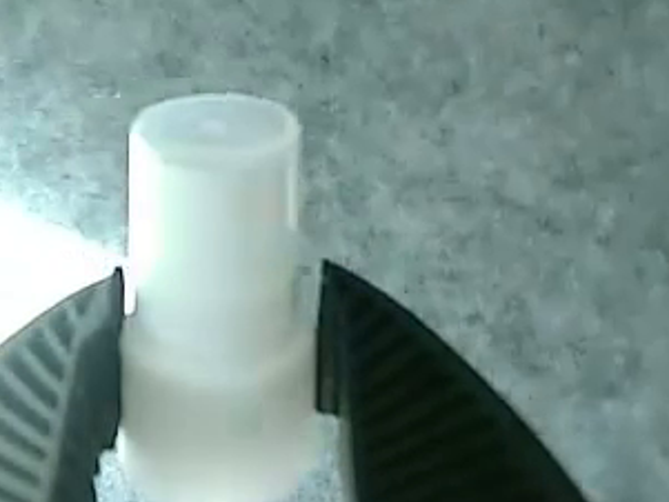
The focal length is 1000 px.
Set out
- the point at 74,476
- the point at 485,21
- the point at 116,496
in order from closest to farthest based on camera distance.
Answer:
1. the point at 74,476
2. the point at 485,21
3. the point at 116,496

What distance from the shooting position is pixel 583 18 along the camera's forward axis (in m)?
0.220

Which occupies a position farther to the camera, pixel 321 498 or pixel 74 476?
pixel 321 498

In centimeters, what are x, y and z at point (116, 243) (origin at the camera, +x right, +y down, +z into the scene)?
(-6.0, -0.2, 27.5)

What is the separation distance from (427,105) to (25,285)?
0.130 meters

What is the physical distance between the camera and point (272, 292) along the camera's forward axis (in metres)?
0.119

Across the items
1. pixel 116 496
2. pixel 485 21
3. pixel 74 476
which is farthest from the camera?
pixel 116 496

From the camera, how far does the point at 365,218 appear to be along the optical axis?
240mm

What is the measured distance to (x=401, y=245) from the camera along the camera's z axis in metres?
0.241

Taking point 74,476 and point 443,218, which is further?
point 443,218

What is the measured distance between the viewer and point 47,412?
105 mm

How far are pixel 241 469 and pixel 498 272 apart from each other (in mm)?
127

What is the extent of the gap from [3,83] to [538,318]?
0.506 ft

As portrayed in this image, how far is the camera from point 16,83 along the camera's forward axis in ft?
0.879

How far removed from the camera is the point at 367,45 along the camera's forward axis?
0.233 metres

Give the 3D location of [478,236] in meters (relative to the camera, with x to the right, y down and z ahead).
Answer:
(0.034, -0.003, 0.238)

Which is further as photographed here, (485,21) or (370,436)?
(485,21)

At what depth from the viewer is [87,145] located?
0.270 metres

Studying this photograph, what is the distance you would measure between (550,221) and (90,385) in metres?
0.146

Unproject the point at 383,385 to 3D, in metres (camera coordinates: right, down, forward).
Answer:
(0.005, 0.015, 0.114)

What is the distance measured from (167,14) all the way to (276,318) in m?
0.153

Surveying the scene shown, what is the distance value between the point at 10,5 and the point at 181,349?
6.95 inches

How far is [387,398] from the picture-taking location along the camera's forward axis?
0.112 meters
